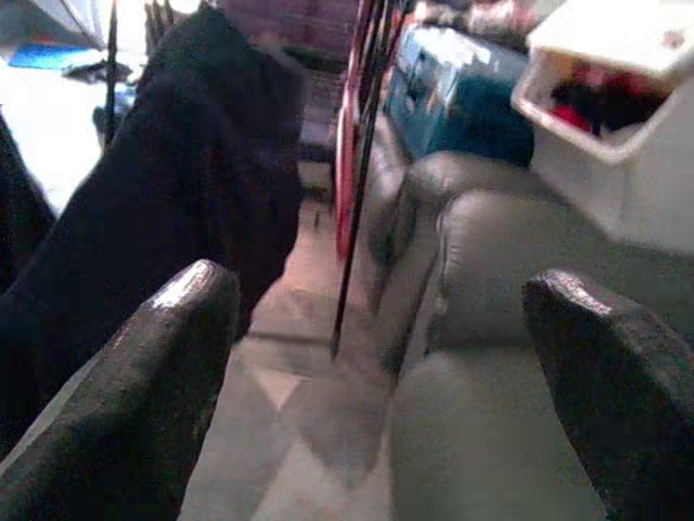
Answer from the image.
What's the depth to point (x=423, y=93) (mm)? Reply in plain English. From the viewpoint of this photo, point (x=423, y=93) is 969 millimetres away.
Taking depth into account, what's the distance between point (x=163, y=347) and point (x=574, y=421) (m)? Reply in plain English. Point (x=163, y=347) and point (x=574, y=421) are 0.074 metres apart.
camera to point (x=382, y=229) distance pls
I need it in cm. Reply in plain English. In this image, the depth of point (x=382, y=229) is roughly 94.7 centimetres.
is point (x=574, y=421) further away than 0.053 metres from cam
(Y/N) Y
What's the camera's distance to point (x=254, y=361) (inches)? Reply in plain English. Point (x=254, y=361) is at a depth of 39.9 inches.
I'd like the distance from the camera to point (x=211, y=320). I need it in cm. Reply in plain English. The camera is separated from point (x=211, y=320) by 8.0 centimetres.
